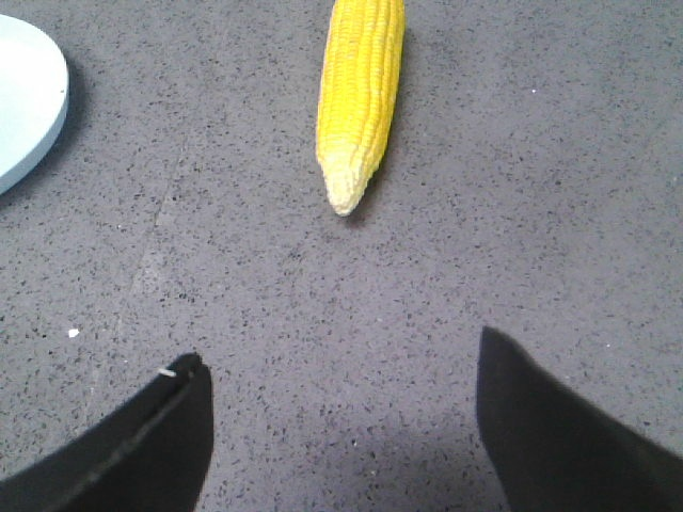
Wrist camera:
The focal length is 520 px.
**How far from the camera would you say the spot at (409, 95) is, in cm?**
36.6 centimetres

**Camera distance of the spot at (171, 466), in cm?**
9.2 centimetres

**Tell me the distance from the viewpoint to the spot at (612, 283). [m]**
0.291 metres

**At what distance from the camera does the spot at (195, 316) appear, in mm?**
277 millimetres

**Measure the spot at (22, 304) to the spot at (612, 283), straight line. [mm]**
316 millimetres

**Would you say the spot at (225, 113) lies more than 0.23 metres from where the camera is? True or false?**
True

